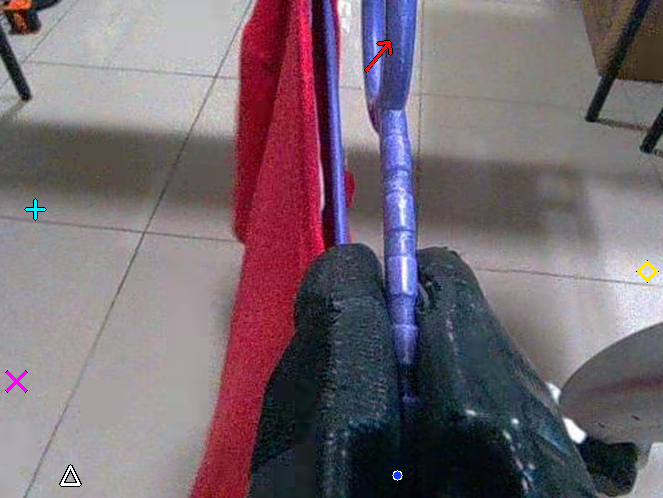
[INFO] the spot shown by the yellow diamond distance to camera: 104.3 centimetres
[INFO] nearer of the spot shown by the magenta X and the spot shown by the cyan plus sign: The spot shown by the magenta X
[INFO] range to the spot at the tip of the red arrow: 8.5 centimetres
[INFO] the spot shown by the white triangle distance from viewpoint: 81.0 centimetres
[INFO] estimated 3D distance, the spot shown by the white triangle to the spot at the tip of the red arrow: 89.8 centimetres
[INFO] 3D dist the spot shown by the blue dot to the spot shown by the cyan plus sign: 120.7 centimetres
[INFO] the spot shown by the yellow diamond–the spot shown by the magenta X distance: 113.8 centimetres
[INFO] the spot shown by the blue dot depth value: 6.2 centimetres
